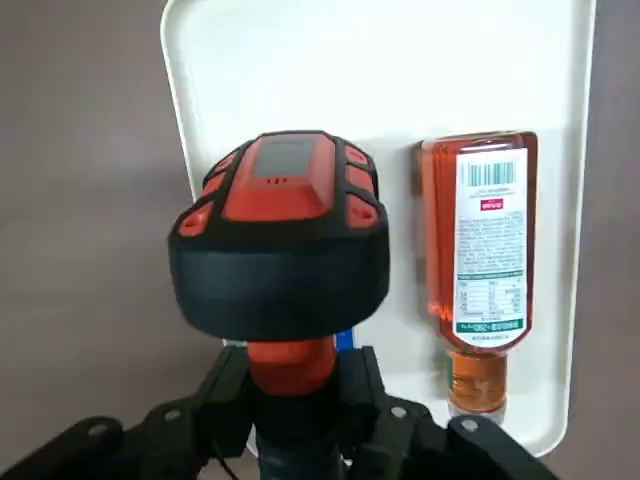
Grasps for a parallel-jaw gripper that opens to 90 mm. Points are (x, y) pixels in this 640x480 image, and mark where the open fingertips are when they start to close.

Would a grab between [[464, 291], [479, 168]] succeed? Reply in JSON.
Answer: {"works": false, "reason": "too_narrow"}

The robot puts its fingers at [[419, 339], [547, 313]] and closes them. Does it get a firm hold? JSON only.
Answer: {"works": false, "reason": "off_balance"}

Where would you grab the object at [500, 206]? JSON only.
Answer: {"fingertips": [[402, 249], [544, 228]]}

